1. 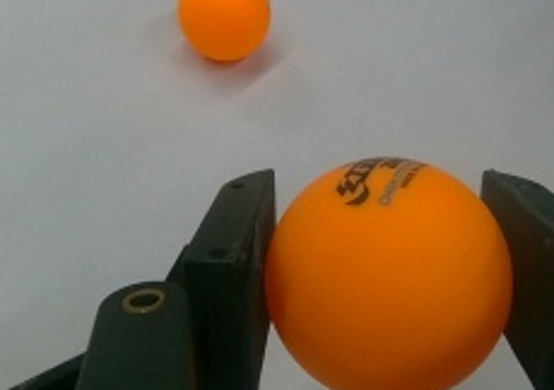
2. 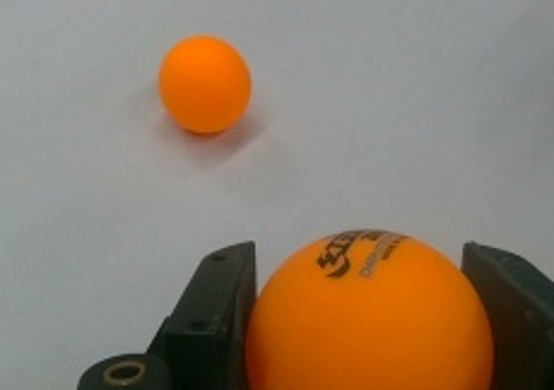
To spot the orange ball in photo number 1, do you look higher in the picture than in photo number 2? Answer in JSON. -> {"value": "yes"}
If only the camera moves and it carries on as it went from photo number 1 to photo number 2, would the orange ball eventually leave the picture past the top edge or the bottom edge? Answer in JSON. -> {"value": "the bottom edge"}
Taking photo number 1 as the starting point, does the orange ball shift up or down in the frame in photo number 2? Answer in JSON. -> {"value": "down"}
